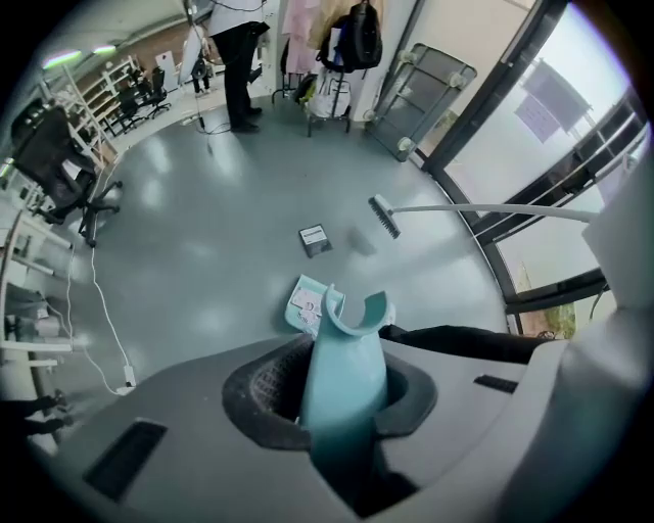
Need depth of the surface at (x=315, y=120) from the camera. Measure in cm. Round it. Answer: Close to 117 cm.
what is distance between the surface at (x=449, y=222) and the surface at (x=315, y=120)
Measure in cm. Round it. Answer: My estimate is 159 cm.
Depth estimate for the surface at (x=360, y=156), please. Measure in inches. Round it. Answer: I'd say 49 in.
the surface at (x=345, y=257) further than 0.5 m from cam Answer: Yes
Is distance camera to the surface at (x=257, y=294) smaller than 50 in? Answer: Yes
